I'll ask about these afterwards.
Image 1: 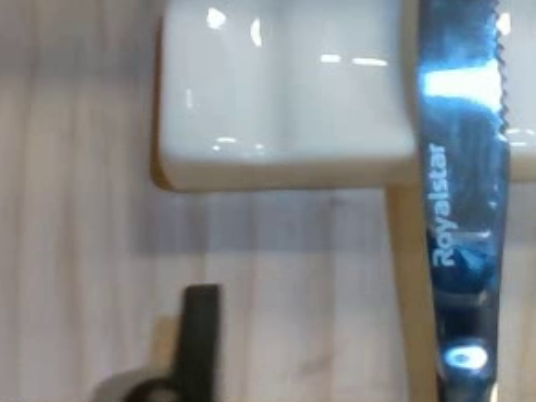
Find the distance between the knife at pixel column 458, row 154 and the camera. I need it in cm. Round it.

23 centimeters

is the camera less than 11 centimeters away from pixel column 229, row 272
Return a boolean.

False

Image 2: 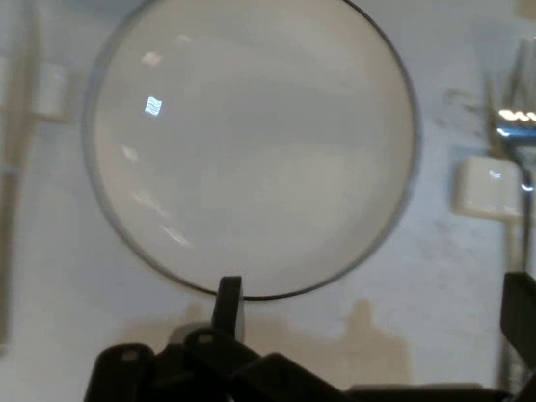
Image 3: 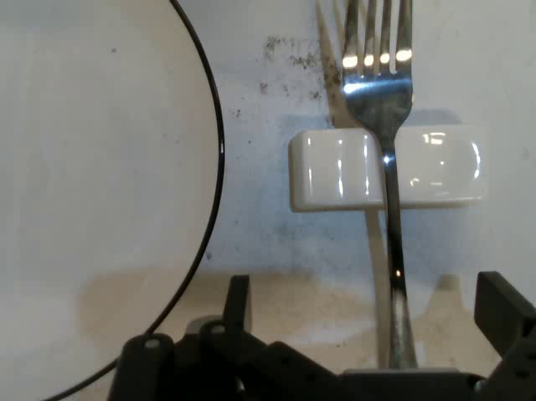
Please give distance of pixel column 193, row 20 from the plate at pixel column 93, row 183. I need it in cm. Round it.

8 centimeters

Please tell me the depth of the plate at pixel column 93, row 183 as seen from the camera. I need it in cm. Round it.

20 centimeters

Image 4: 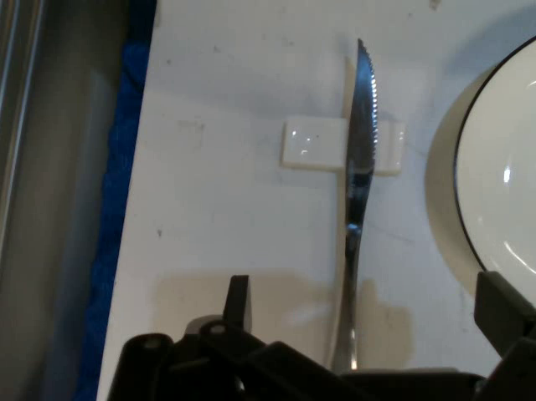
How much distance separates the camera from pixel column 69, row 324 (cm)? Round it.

67 centimeters

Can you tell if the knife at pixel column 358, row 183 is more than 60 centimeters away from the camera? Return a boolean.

False

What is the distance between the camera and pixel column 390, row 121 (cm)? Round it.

31 centimeters

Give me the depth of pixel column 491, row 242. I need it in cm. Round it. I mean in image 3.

21 centimeters

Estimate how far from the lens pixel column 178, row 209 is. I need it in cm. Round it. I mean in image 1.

25 centimeters

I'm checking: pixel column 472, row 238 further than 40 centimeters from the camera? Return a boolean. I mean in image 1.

False

